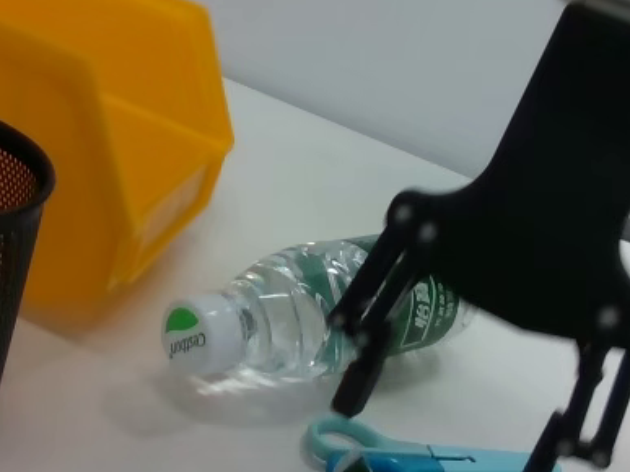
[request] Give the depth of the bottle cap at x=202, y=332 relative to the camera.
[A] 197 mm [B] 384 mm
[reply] B
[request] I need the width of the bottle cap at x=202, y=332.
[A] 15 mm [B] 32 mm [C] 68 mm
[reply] B
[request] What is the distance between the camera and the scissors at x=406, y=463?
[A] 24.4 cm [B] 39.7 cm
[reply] B
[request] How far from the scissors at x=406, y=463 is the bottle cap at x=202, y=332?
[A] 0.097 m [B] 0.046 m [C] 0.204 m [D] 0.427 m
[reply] A
